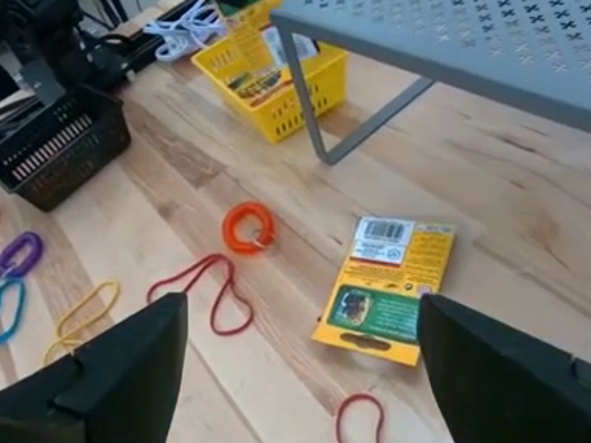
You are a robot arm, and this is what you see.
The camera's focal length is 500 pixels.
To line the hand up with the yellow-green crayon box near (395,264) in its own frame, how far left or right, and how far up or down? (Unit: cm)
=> 8.7 cm right / 9.4 cm down
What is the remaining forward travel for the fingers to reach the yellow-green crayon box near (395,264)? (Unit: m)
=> Approximately 0.228 m
